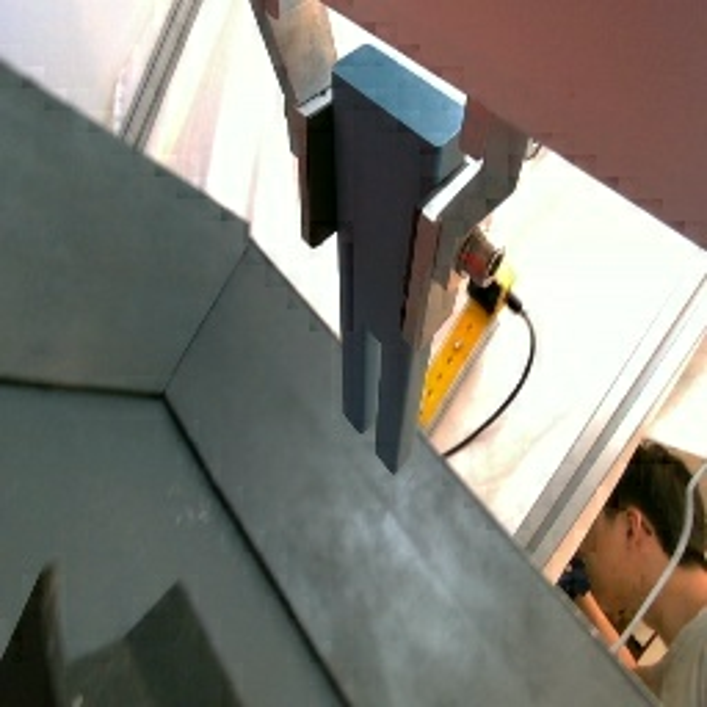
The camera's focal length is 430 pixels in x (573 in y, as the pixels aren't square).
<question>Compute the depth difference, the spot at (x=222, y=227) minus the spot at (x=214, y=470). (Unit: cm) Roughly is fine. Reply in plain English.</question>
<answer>The spot at (x=222, y=227) sits deeper in the scene than the spot at (x=214, y=470), by 13 centimetres.</answer>
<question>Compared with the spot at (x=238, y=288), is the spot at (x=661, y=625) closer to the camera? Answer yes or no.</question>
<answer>no</answer>
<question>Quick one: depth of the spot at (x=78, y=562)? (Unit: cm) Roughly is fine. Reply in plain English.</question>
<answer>Along the camera's viewing axis, the spot at (x=78, y=562) is 30 centimetres out.</answer>
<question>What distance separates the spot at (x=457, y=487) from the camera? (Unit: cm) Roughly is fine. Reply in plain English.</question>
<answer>Relative to the camera, the spot at (x=457, y=487) sits at a depth of 46 centimetres.</answer>
